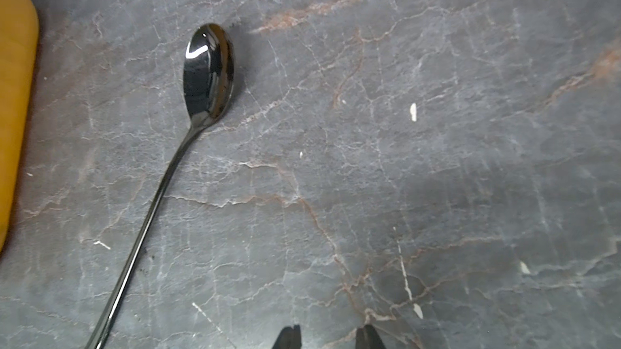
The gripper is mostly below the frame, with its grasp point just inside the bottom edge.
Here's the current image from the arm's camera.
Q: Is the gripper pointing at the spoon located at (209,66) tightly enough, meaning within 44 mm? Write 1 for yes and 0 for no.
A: 0
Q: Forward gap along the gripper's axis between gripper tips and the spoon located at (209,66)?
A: 4.0 in
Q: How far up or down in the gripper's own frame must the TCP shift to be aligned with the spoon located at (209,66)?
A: up: 2.9 in
